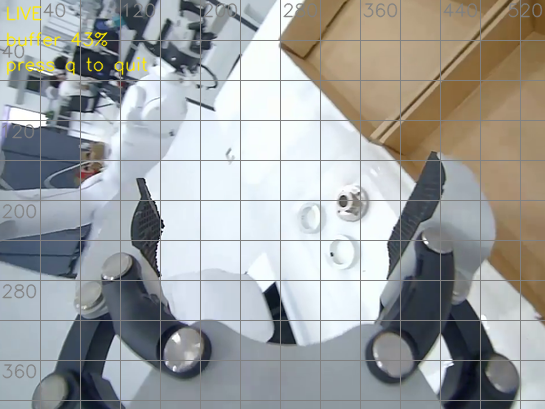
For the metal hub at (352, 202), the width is 5 centimetres.
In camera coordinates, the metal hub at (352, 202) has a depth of 40 centimetres.
